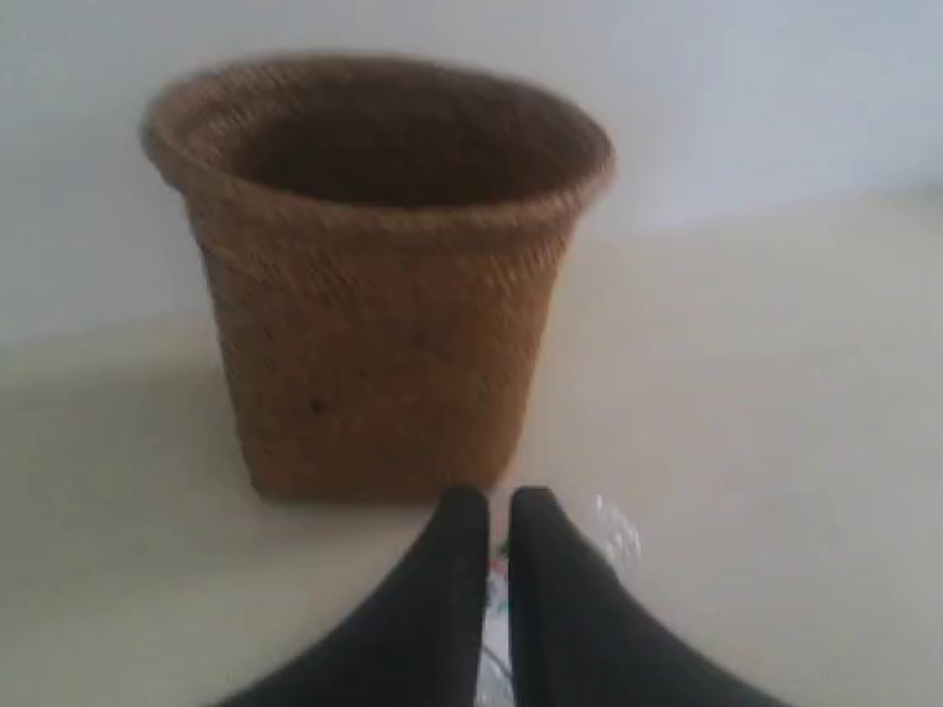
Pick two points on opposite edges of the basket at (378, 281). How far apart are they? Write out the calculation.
Real size ≈ 28.4 cm
Edges: (378, 56), (378, 504)
Size in the image = 504 - 56 = 448 px
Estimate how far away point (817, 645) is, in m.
0.459
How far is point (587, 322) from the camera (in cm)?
68.0
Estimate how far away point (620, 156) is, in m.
0.749
